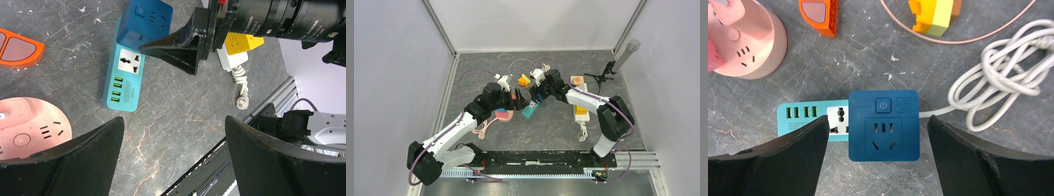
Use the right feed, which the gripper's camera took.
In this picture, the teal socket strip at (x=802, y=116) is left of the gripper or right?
Left, no doubt.

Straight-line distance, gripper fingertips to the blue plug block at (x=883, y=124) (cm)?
That's about 0.7 cm.

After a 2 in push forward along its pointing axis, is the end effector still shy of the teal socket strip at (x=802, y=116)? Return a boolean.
false

